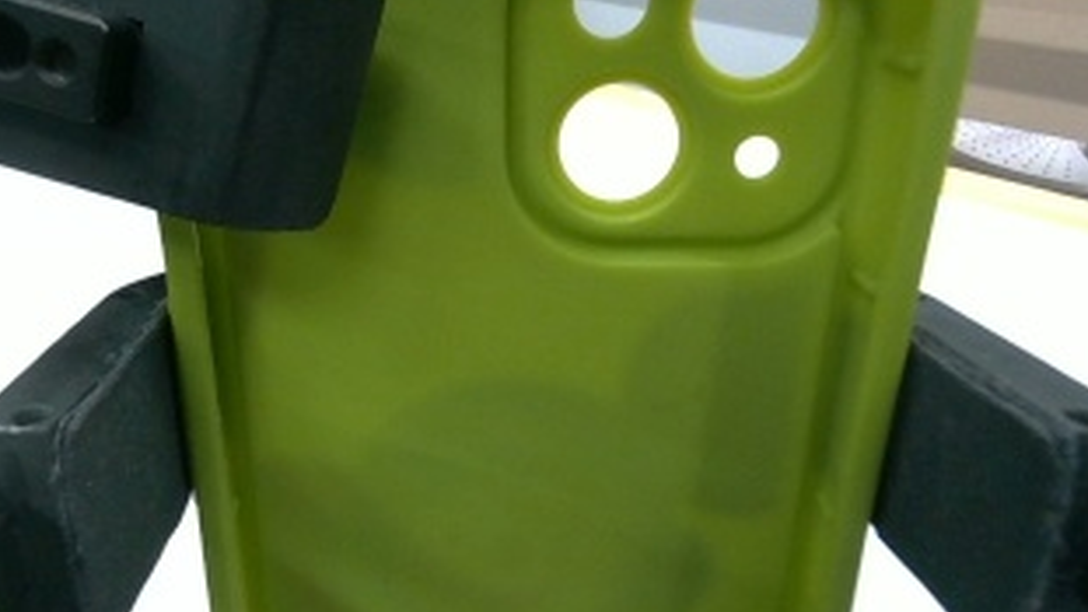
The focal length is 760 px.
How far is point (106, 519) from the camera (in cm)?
6.8
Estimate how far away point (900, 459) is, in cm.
7.8
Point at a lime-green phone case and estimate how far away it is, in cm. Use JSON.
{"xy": [540, 382], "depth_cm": 8.4}
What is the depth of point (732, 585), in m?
0.090
